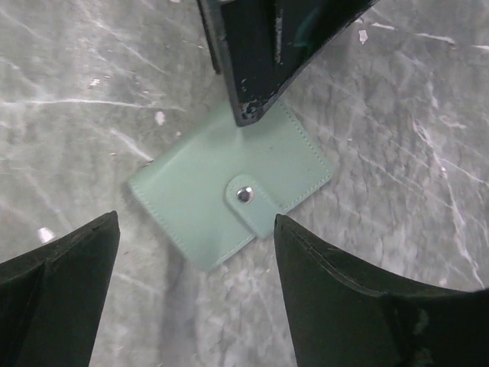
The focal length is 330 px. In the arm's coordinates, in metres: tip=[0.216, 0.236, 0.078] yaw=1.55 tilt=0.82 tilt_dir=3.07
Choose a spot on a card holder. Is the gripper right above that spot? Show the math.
Card holder: at (235, 173)
Where the gripper would land: (193, 206)
Gap right in the picture ≈ 0.027 m
Gap up in the picture ≈ 0.021 m
Picture right, in the arm's axes = (cos(yaw), sin(yaw)) = (cos(1.55), sin(1.55)) = (0.021, 1.000)
Picture up, in the arm's axes = (-sin(yaw), cos(yaw)) = (-1.000, 0.021)
Move = gap right · picture right + gap up · picture up = 0.027 · (0.021, 1.000) + 0.021 · (-1.000, 0.021) = (-0.020, 0.027) m
New position = tip + move = (0.216, 0.236) + (-0.020, 0.027) = (0.196, 0.263) m
Length of the move = √((-0.020)² + 0.027²) = 0.034 m
Lined up (within 0.02 m)? 0.034 ≥ 0.02, so no
